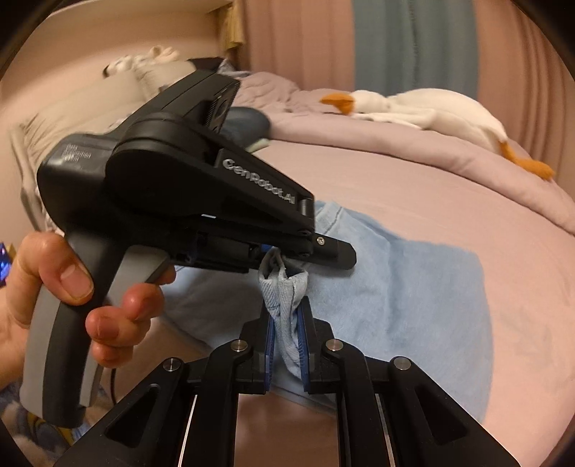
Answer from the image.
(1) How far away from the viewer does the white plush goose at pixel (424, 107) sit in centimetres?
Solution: 42.3 centimeters
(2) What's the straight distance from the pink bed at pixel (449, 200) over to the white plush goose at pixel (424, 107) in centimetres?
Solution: 34.9 centimeters
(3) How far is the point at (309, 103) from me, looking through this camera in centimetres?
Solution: 74.2 centimeters
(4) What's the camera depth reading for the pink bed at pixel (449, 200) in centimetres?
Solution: 28.2 centimeters
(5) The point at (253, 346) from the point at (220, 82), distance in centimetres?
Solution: 12.6 centimeters
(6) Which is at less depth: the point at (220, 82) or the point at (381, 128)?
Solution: The point at (220, 82)
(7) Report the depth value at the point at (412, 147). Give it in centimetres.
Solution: 37.0 centimeters
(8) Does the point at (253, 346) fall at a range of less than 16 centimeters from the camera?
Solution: Yes
